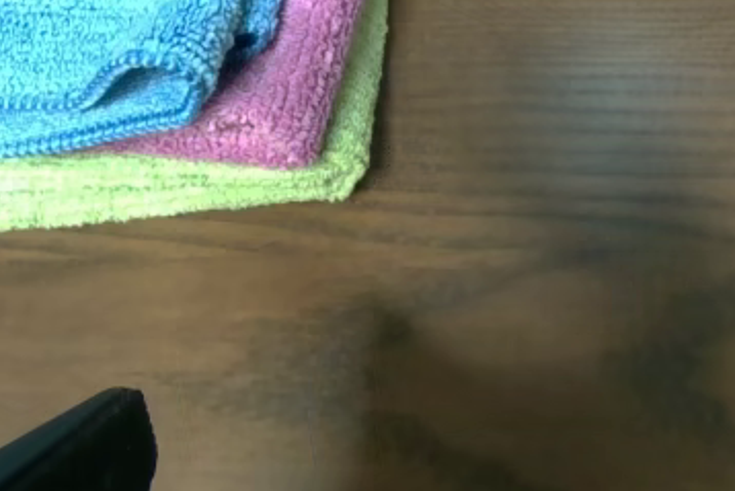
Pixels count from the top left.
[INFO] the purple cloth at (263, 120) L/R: Left
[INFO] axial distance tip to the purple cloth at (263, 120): 3.5 in
